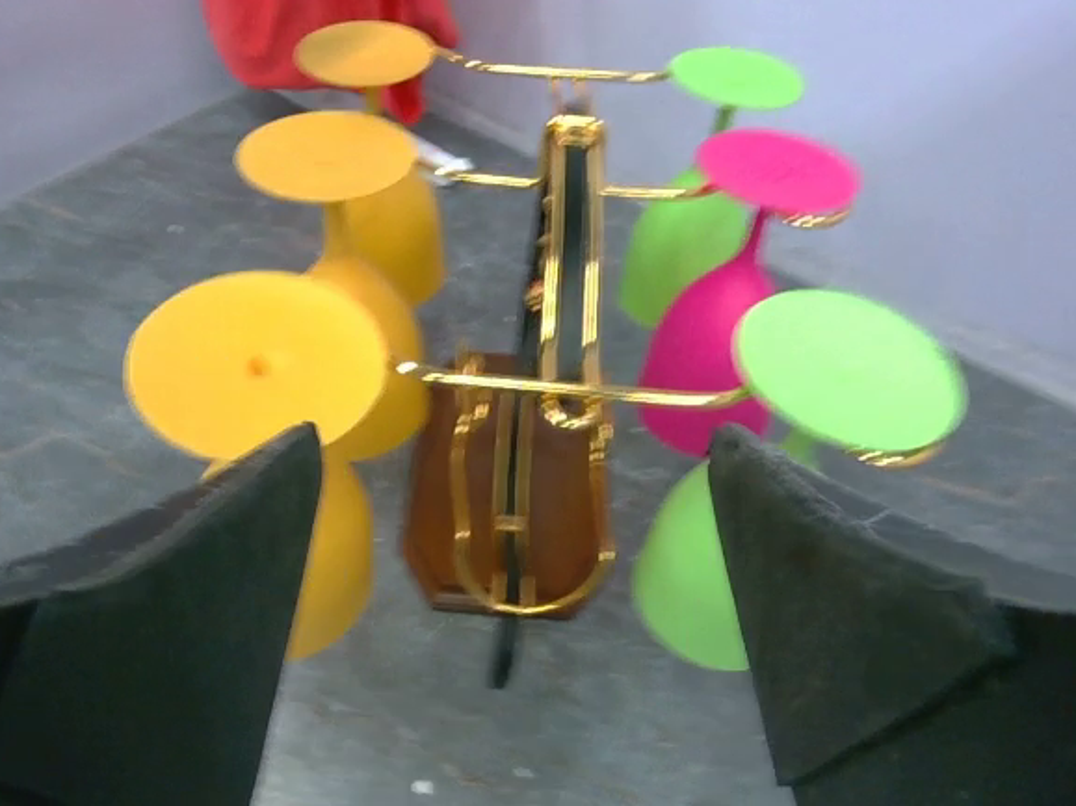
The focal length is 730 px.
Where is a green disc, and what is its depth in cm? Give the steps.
Pixel: (833, 361)
Endpoints: (744, 319), (955, 425)
Size in pixels = √((955 − 744)² + (425 − 319)²) = 236 px
Actual size ≈ 7.6 cm
Distance = focal length × actual size / size in pixels = 730 × 7.6 / 236 = 23.5 cm
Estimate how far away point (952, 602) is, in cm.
6.7
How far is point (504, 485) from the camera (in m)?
0.495
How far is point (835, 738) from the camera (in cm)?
9.2
